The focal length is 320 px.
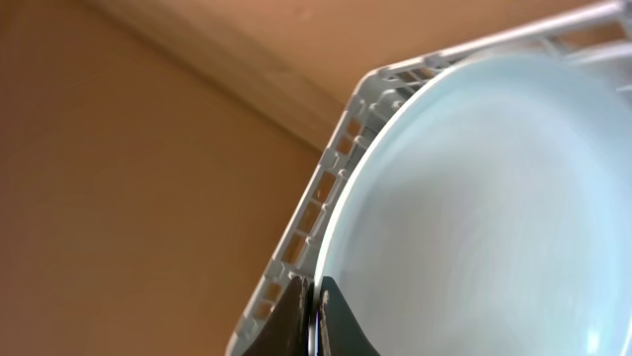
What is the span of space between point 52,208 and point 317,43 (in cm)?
48.7

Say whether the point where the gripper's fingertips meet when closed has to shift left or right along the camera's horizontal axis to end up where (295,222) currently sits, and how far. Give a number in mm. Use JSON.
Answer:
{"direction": "left", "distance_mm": 31}

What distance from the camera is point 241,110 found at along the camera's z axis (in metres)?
0.61

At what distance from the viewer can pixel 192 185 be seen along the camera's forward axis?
1.890 ft

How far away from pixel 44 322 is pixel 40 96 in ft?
1.13

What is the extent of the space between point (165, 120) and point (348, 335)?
1.915 feet

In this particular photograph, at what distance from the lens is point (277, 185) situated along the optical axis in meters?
0.64

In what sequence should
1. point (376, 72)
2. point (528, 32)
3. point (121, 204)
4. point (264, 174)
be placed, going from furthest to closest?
1. point (264, 174)
2. point (121, 204)
3. point (376, 72)
4. point (528, 32)

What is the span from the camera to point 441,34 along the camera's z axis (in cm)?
38.6

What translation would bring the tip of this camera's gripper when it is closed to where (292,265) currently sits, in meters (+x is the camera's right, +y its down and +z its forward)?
(-0.035, 0.098, 0.391)

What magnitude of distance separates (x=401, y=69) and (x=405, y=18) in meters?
0.06

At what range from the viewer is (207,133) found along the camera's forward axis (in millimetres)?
589

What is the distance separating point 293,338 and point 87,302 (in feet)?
1.97

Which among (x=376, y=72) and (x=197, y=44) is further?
(x=197, y=44)

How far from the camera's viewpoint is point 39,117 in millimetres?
483

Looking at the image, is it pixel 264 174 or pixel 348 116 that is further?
pixel 264 174

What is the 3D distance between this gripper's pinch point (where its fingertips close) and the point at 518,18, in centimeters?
36.2

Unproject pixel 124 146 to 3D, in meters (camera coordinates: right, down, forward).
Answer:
(-0.321, -0.053, 0.533)

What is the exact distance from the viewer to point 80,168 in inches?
19.90

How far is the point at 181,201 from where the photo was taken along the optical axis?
569 mm

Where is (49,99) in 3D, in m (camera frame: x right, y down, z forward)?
(-0.412, -0.122, 0.489)

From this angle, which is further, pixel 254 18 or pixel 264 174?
pixel 264 174

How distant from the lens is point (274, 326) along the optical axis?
0.212ft

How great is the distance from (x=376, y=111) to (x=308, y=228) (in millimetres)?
208

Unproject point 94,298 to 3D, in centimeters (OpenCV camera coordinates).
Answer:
(-36.0, 19.3, 51.2)

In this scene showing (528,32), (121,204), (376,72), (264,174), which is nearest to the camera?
(528,32)

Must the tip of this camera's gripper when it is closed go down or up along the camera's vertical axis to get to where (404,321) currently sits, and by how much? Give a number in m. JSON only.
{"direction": "down", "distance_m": 0.021}
